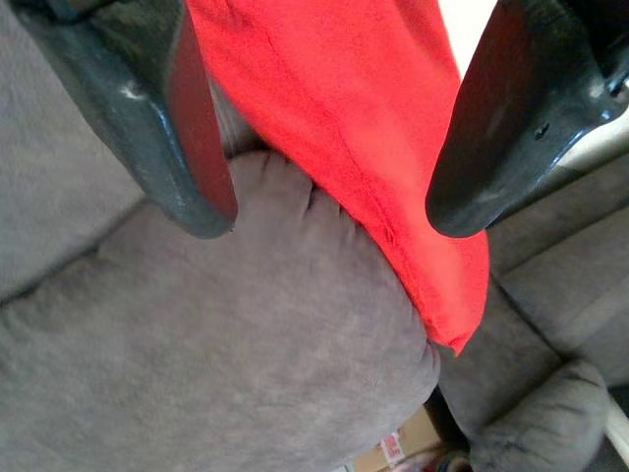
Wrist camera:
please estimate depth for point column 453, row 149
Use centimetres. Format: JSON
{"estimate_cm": 8.9}
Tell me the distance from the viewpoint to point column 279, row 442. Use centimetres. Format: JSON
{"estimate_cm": 25.9}
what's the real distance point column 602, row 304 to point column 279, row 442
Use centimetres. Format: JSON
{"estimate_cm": 79.3}
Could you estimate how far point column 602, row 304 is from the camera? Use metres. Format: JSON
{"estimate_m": 0.780}
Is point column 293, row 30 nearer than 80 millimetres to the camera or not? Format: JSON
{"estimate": false}
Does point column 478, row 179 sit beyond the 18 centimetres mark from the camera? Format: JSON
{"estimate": false}
